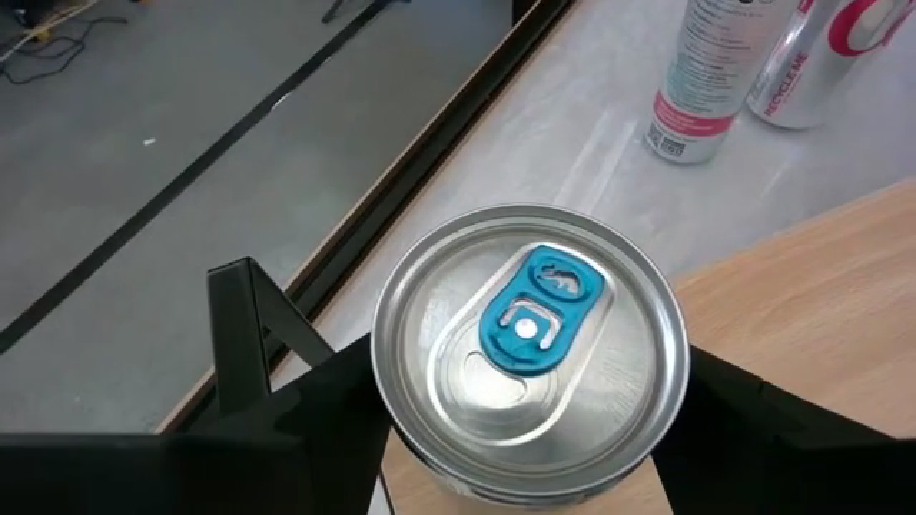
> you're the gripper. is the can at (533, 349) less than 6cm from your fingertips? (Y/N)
Y.
